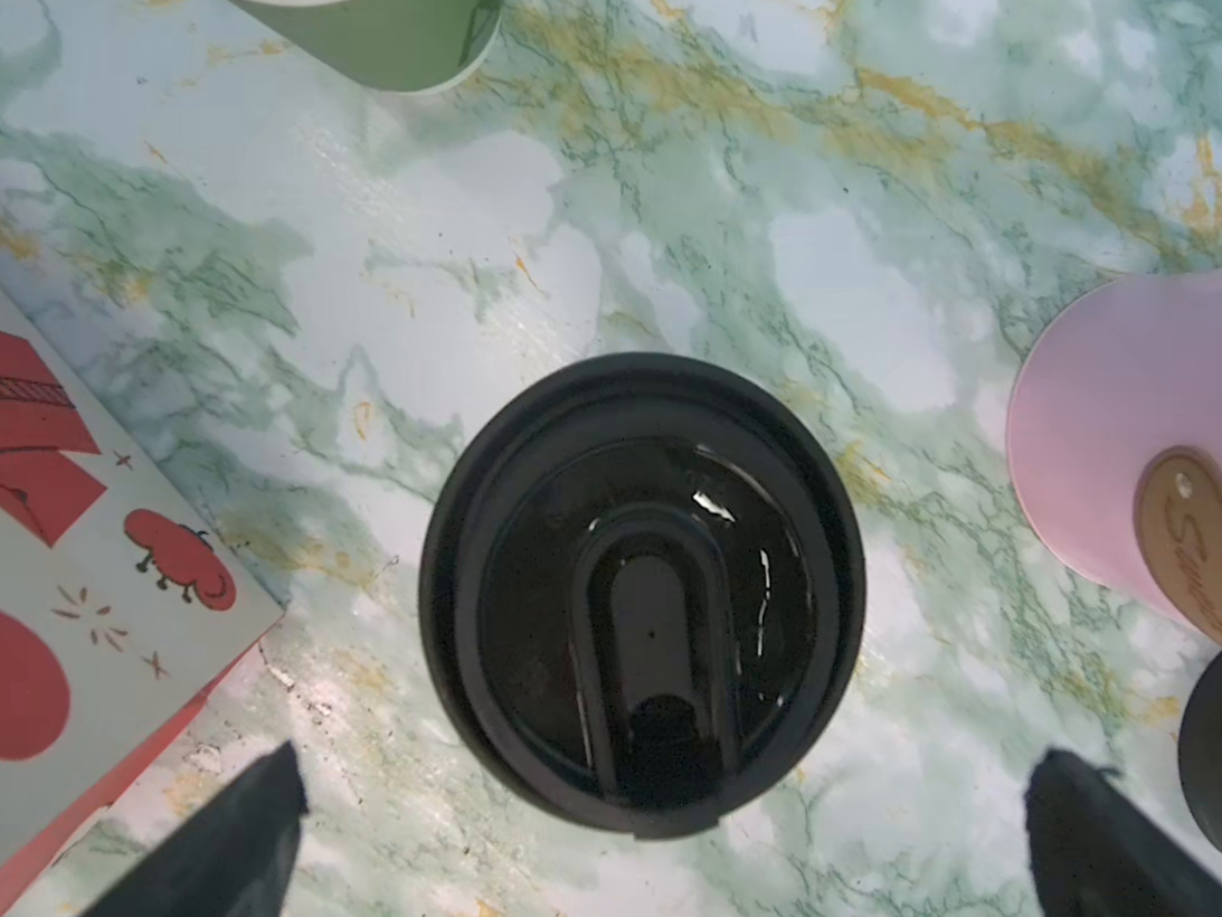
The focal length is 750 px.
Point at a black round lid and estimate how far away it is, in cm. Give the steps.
Position in the image: (641, 556)
Opposite edges: (505, 782), (778, 404)
Span in the image = sqrt((778 - 505)^2 + (782 - 404)^2) = 466 px
Actual span ≈ 8.4 cm
Depth = focal length * actual span / span in the image = 750 * 8.4 / 466 = 13.5 cm
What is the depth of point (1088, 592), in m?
0.27
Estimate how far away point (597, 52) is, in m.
0.26
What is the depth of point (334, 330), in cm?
25.3
